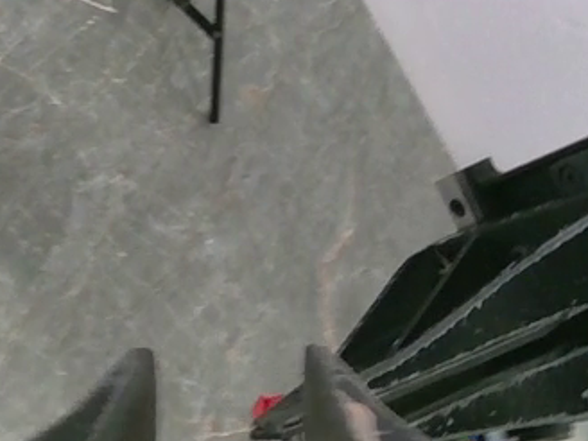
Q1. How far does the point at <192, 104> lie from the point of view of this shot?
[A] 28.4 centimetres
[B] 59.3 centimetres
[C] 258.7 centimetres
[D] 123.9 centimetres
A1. [B]

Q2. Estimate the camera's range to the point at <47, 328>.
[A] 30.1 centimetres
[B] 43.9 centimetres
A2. [B]

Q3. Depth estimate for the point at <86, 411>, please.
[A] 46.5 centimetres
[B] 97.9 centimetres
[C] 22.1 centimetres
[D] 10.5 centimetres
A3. [D]

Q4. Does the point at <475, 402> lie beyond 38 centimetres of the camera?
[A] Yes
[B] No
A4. [B]

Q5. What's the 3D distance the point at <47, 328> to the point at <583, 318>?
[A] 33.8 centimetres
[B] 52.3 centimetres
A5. [A]

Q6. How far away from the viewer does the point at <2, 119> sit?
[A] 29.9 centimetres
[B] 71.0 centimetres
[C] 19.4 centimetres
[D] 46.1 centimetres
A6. [D]

